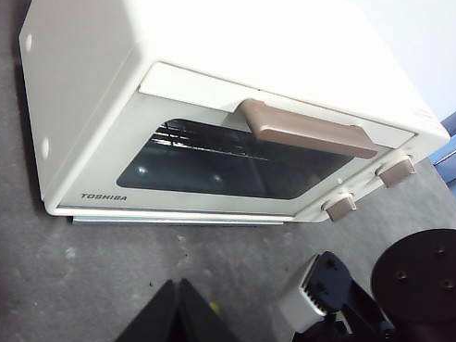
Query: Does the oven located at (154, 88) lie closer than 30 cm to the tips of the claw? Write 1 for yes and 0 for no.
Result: 1
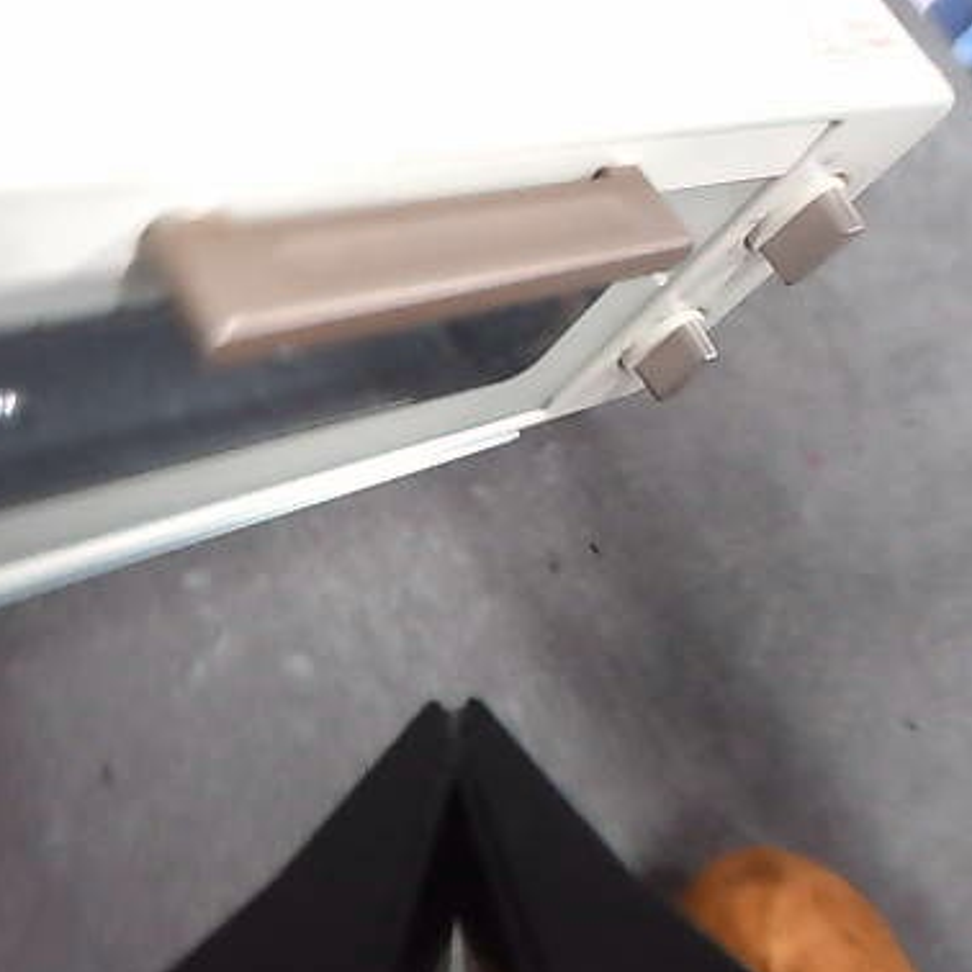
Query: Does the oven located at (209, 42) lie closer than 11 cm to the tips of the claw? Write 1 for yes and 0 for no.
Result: 0
